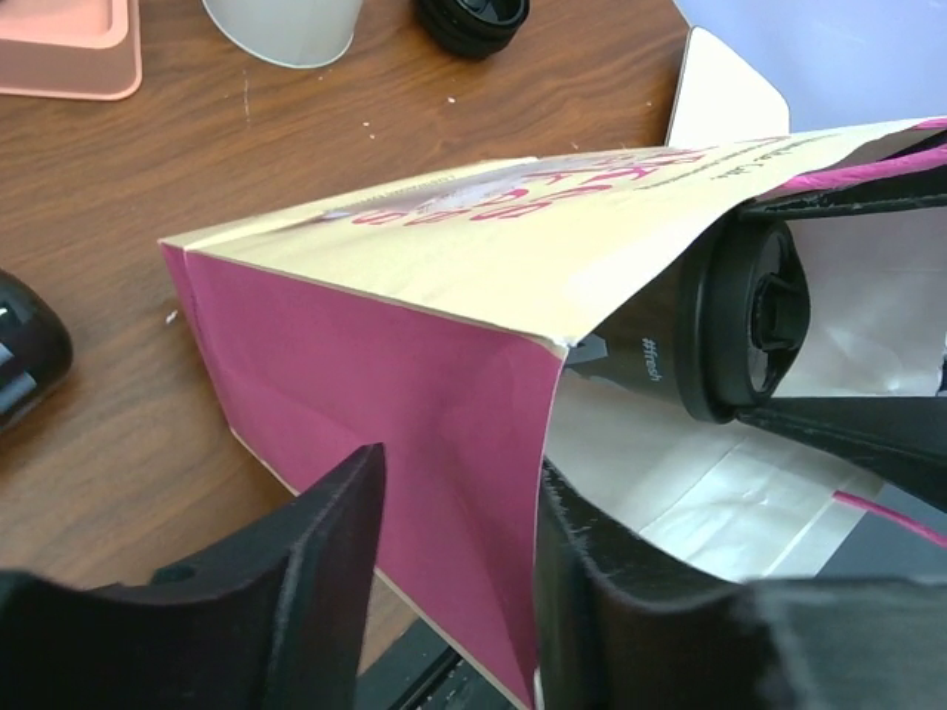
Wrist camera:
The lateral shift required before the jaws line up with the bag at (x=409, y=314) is 0.3 in to the left.
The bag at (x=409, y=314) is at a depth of 4.7 in.
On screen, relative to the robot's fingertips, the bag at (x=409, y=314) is higher.
